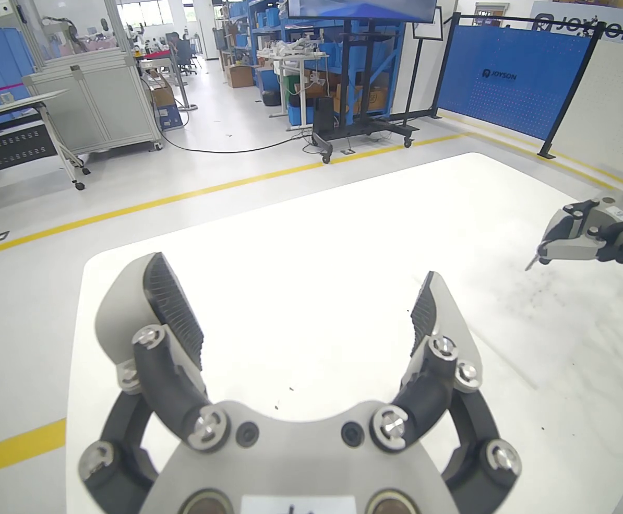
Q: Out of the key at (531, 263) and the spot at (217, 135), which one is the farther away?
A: The spot at (217, 135).
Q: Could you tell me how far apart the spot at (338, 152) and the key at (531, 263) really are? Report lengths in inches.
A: 94.8 inches.
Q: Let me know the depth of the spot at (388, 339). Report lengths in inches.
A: 12.2 inches.
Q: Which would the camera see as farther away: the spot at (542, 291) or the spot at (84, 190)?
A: The spot at (84, 190).
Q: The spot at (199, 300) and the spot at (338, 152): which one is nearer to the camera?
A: The spot at (199, 300).
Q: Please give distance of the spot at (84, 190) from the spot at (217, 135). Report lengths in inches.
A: 61.9 inches.
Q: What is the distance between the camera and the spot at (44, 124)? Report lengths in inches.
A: 77.2 inches.
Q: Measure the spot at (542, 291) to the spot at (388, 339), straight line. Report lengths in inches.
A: 10.3 inches.
